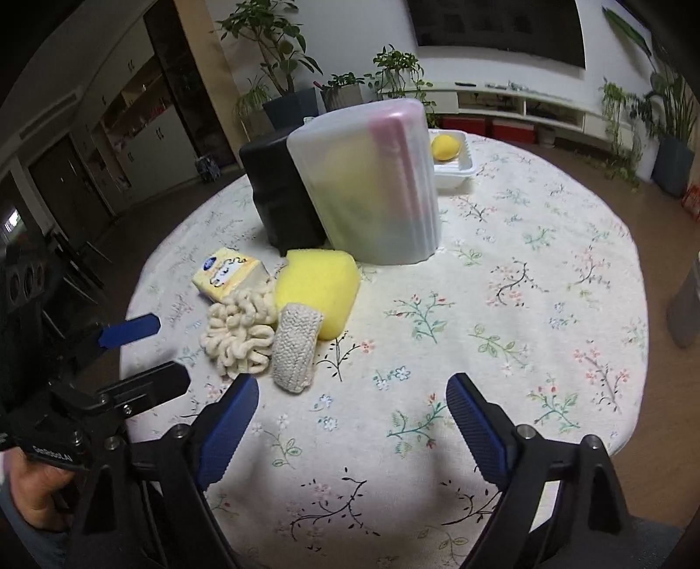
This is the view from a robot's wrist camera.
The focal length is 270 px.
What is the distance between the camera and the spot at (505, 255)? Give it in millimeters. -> 204 millimeters
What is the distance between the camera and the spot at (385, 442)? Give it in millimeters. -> 137 millimeters
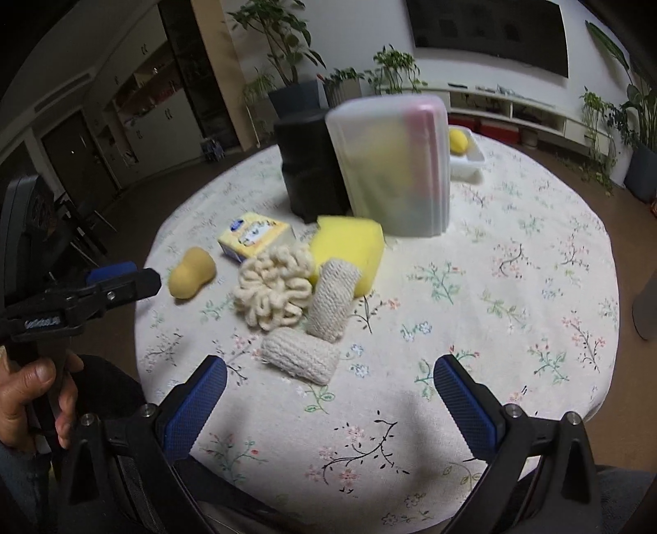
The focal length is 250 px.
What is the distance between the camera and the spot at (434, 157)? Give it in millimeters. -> 171 millimeters
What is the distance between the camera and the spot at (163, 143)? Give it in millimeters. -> 2360 millimeters
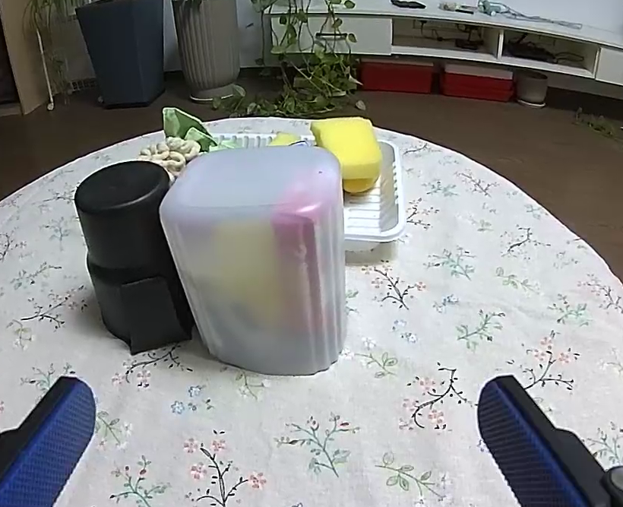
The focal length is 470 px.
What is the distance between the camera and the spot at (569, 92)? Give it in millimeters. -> 2032 millimeters
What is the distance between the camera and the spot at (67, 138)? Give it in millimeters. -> 1828 millimeters
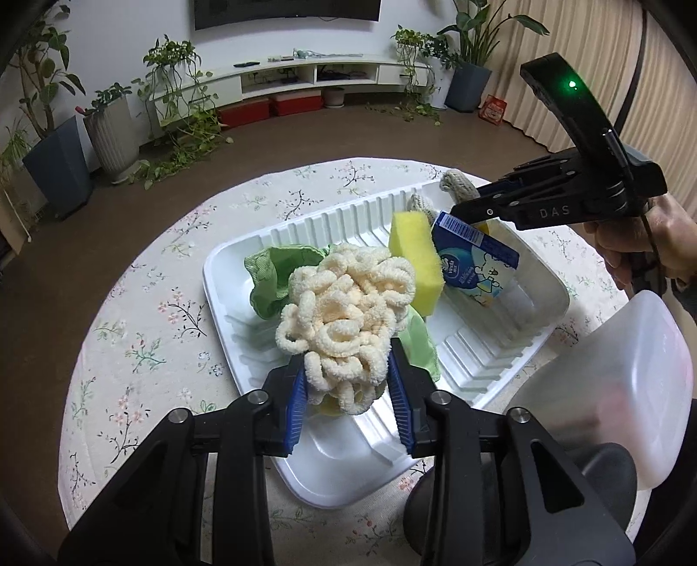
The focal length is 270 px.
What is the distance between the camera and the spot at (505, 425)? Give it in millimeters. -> 62 millimeters
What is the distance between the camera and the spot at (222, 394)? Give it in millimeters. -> 156 millimeters
